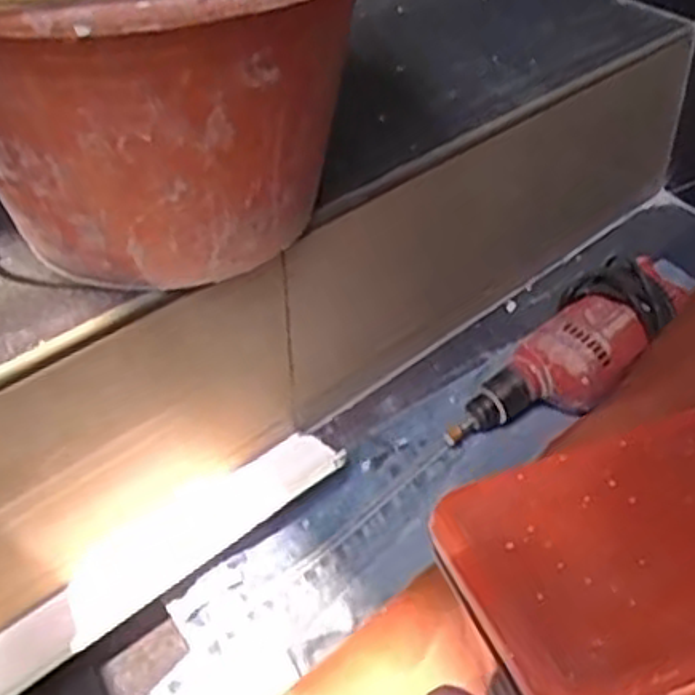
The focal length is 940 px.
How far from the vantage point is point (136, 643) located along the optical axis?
0.63 metres

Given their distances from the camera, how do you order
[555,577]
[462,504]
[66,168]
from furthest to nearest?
[66,168], [462,504], [555,577]

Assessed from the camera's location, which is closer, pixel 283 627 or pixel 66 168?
pixel 66 168

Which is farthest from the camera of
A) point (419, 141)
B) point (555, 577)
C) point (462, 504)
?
point (419, 141)

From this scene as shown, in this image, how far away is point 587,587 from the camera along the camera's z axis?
8.17 inches

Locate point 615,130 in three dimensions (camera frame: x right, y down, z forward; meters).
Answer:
(0.257, -0.207, 0.865)

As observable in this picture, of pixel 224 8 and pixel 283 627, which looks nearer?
pixel 224 8

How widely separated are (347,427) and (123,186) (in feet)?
1.03

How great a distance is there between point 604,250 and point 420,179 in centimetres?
31.5

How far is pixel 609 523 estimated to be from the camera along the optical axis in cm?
22.6

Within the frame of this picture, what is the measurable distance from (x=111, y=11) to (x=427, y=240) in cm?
38.9

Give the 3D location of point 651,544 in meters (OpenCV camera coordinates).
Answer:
(0.070, 0.045, 0.216)

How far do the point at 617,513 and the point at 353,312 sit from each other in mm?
544

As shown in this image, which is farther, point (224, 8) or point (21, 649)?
point (21, 649)

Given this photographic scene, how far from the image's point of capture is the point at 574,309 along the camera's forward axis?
2.456ft

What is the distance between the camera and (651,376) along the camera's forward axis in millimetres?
386

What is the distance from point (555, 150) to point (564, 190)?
55 mm

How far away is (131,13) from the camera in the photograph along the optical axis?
42.2cm

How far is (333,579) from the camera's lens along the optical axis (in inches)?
25.41

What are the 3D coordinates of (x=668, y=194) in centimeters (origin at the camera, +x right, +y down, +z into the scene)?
(35.4, -16.8, 99.7)

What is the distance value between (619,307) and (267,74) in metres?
0.38

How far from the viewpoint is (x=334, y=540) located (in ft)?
2.19

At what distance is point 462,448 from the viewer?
719mm
